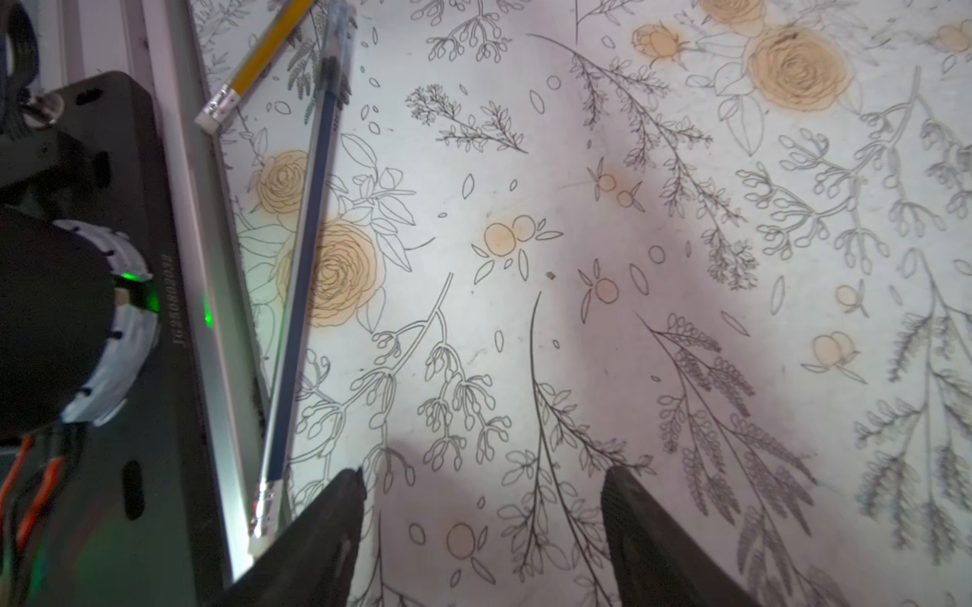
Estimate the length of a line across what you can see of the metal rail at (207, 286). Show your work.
True size: about 2.0 cm
Endpoints: (186, 290), (239, 282)
Size in pixels = sqrt((239 - 186)^2 + (290 - 282)^2) = 54 px
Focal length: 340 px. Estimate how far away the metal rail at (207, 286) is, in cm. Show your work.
Depth = focal length * true size / size in pixels = 340 * 2.0 / 54 = 12.6 cm
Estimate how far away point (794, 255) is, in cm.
12.1
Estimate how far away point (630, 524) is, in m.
0.079
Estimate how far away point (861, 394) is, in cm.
10.9
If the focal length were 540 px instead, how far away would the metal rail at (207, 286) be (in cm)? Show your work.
Depth = focal length * true size / size in pixels = 540 * 2.0 / 54 = 20.0 cm
